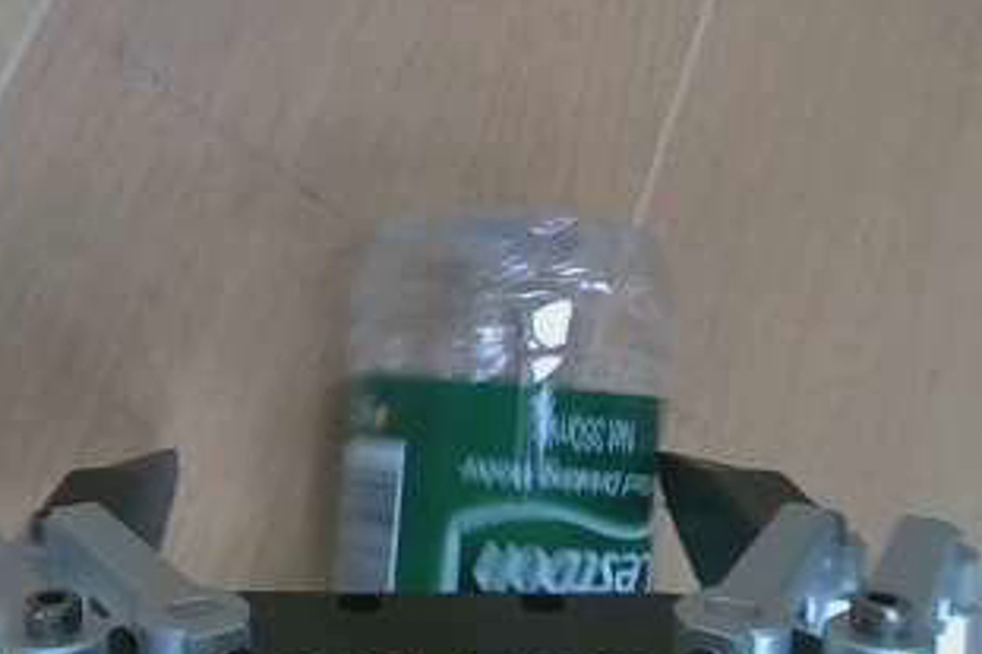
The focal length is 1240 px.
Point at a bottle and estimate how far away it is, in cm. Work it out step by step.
Location: (503, 352)
Opposite edges: (341, 396), (665, 419)
Size in pixels = √((665 − 341)² + (419 − 396)²) = 325 px
Physical size ≈ 6.0 cm
Distance = focal length × physical size ÷ size in pixels = 1240 × 6.0 ÷ 325 = 22.9 cm
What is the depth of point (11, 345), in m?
0.223
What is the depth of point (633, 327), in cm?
22.0
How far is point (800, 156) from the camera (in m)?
0.319
